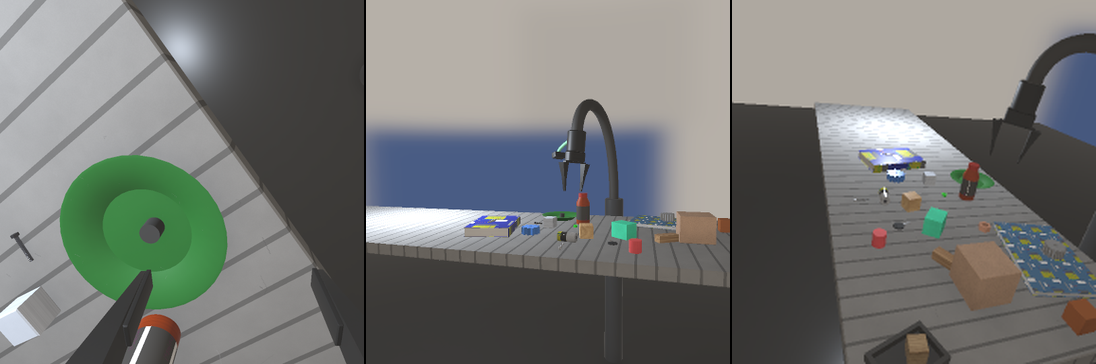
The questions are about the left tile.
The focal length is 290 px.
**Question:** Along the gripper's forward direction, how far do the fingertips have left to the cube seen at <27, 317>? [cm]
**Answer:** Roughly 7.8 centimetres.

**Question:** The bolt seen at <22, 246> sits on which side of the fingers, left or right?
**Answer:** It's left for the bolt seen at <22, 246>.

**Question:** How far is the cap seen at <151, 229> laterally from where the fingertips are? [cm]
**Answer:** For the cap seen at <151, 229>: 6.3 centimetres left.

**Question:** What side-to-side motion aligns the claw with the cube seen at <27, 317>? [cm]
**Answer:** That's 18.1 centimetres left.

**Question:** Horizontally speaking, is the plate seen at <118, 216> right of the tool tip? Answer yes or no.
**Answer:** No.

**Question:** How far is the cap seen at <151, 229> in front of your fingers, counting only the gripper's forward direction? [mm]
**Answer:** 81 millimetres forward.

